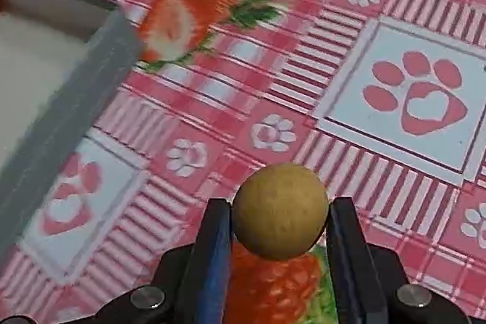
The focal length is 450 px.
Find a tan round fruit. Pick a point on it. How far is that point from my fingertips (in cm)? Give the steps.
Where the fingertips would meet: at (280, 224), depth ≈ 12.9 cm
Tan round fruit: at (282, 202), depth ≈ 11.7 cm
Forward = object depth − fingertip depth = 11.7 − 12.9 = -1.2 cm
Right of the fingertips ≈ 0.0 cm
Down from the fingertips ≈ -0.9 cm
Distance = √(forward² + right² + down²) = √((-1.2)² + 0.0² + (-0.9)²) = 1.5 cm
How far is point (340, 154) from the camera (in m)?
0.186
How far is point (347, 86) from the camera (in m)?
0.204
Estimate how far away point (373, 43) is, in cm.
21.5
